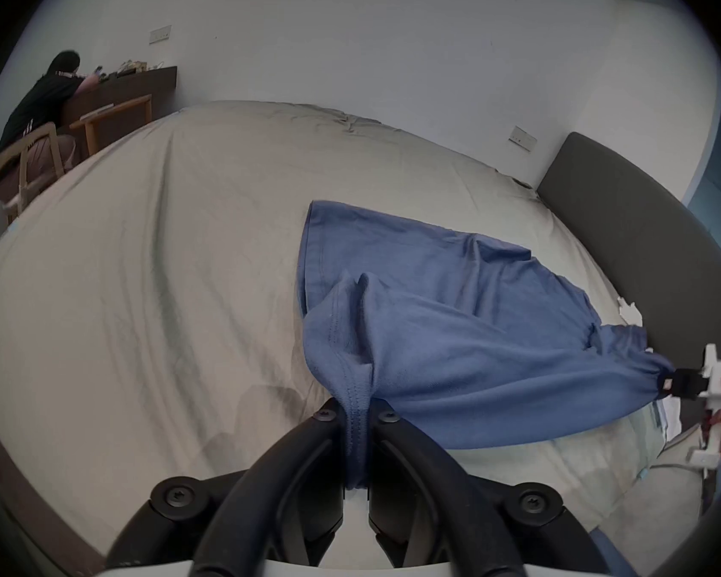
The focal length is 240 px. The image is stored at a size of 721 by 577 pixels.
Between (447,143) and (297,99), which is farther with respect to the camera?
(447,143)

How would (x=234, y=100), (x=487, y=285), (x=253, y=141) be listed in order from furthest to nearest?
(x=234, y=100)
(x=253, y=141)
(x=487, y=285)

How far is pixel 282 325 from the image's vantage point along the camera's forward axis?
0.22 m

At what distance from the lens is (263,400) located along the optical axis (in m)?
0.17

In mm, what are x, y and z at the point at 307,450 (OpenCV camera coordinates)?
(-16, 50, 64)

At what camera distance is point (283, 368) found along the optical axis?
19.7 centimetres

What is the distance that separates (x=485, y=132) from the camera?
102.3cm

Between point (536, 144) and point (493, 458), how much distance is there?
1.57 meters

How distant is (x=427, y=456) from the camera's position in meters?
0.06

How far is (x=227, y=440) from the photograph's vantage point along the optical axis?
0.478 feet

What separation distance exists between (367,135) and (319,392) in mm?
877

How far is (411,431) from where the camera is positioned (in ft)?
0.24

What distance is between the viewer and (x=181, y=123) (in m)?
0.58

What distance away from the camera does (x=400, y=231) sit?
1.091 ft

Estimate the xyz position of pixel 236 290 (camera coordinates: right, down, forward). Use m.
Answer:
(-0.129, 0.002, 0.233)

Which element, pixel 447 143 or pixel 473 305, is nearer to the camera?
pixel 473 305

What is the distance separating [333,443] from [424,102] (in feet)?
4.48

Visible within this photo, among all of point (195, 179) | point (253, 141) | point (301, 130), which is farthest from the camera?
point (301, 130)

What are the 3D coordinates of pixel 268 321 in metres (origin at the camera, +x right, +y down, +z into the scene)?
(-0.088, 0.031, 0.222)

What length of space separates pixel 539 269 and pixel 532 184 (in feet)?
4.14

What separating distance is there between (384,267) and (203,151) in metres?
0.52

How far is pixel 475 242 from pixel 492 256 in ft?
0.12

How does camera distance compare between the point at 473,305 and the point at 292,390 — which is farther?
the point at 473,305
